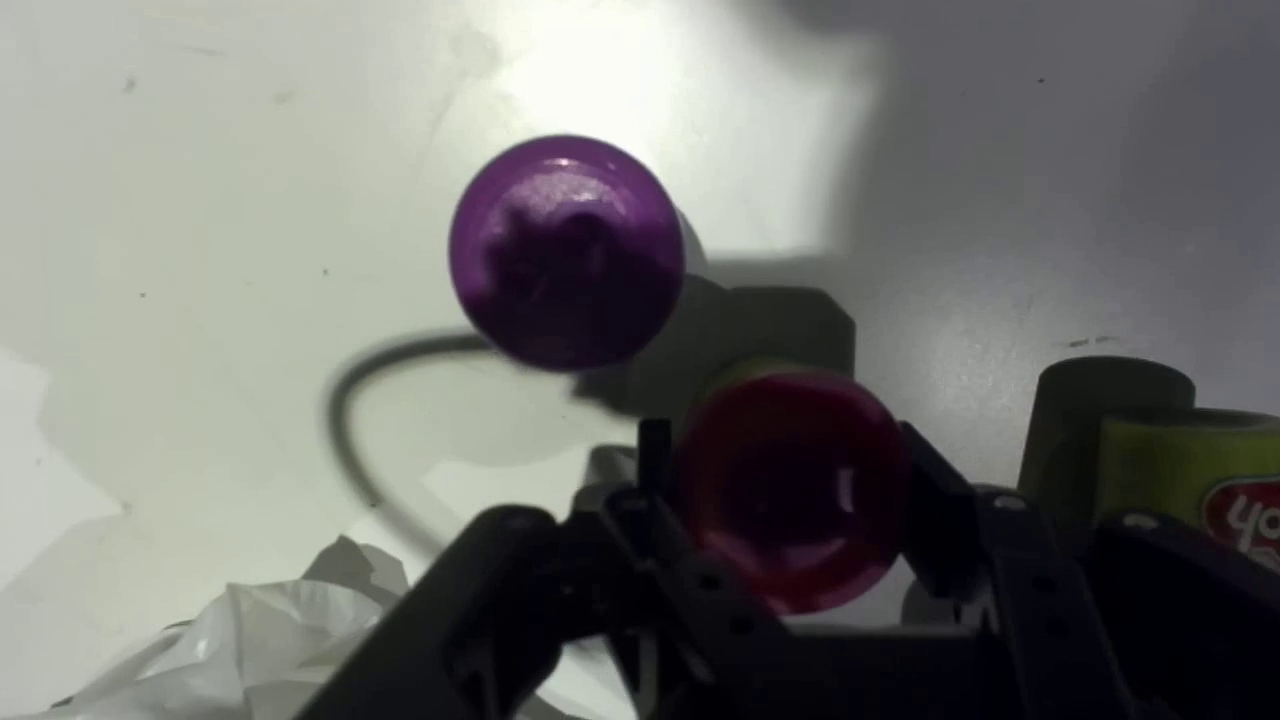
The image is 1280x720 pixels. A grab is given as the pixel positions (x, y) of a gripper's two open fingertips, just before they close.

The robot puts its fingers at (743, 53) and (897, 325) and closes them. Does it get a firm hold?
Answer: No

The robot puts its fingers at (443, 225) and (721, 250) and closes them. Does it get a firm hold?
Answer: Yes

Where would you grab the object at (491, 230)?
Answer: [[502, 113], [655, 382]]

